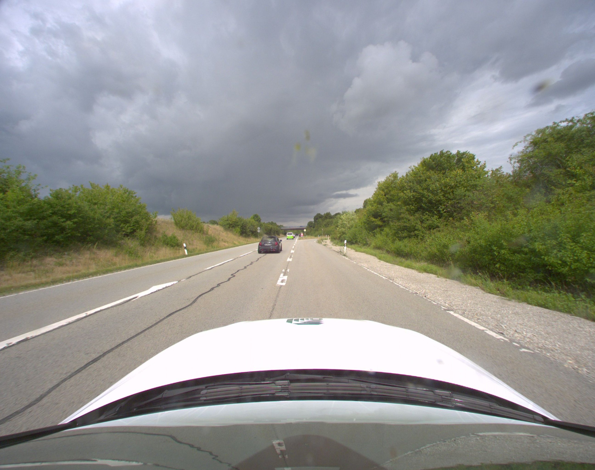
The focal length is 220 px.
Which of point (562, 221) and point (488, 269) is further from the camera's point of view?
point (488, 269)

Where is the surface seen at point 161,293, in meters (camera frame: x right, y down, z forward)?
(-3.73, 1.56, 5.91)

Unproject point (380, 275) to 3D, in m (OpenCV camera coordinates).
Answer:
(2.73, 1.42, 7.68)

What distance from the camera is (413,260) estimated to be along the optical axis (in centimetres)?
1196

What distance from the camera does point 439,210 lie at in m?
14.0

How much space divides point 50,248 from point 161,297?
12.0m

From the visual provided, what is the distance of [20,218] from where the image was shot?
10774 mm

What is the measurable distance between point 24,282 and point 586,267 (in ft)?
55.8

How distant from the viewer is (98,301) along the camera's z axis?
5.22m

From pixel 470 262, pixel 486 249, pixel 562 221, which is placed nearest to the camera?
pixel 562 221

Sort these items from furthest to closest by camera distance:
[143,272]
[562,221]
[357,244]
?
[357,244] → [143,272] → [562,221]

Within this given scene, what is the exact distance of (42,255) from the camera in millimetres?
11278

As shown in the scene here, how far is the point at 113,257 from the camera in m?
14.4

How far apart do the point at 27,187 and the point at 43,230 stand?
9.98 feet

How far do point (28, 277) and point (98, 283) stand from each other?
502 centimetres

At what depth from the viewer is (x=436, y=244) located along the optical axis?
34.1ft

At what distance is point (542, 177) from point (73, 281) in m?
18.3

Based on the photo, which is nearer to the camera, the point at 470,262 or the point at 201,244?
the point at 470,262

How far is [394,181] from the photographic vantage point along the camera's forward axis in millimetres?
20828

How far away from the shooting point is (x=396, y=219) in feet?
60.7

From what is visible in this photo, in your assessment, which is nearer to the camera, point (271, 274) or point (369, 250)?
point (271, 274)

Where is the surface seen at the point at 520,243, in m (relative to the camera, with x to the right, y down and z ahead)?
(6.34, 0.28, 6.44)

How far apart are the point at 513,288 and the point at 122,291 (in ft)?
35.9
